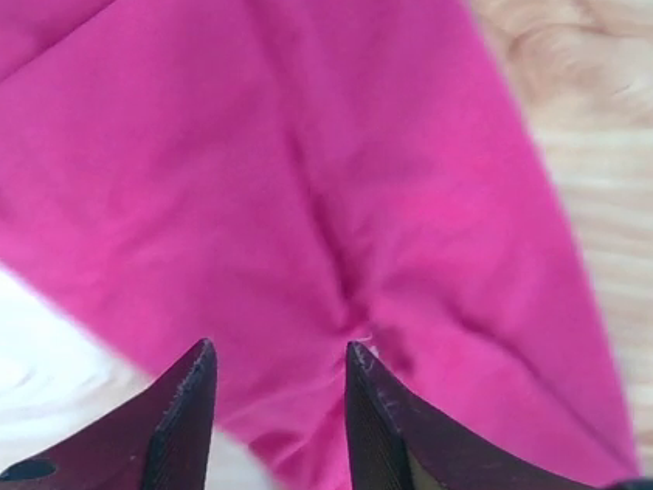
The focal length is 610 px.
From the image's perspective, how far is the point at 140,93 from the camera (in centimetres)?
22.8

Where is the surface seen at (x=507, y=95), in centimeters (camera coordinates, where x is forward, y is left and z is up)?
(26.8, -7.7, 6.4)

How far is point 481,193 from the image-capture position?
277mm

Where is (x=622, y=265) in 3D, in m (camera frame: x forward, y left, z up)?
(0.312, -0.148, -0.011)

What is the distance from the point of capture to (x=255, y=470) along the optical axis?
0.294m

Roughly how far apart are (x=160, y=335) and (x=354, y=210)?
100 millimetres

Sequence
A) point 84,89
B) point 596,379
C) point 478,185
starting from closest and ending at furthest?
point 84,89, point 478,185, point 596,379

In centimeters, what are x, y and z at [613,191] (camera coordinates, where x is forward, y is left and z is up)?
(29.7, -13.6, 2.5)

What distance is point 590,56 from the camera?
0.896 ft

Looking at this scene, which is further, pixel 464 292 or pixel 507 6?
pixel 464 292

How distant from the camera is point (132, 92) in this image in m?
0.227

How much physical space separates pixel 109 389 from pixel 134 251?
0.066 meters

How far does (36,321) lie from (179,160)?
0.298 ft

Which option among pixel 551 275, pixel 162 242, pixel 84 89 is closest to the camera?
pixel 84 89

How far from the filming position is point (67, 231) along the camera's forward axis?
23.6 centimetres

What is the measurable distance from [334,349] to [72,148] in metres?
0.142

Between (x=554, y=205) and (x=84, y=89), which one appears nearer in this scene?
(x=84, y=89)

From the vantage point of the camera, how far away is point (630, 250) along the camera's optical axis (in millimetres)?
311

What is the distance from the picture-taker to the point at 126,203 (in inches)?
9.40

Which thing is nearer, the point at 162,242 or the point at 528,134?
the point at 162,242

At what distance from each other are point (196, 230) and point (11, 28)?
0.327ft

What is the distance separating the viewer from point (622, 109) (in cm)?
28.5

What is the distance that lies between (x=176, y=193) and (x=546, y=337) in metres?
0.194
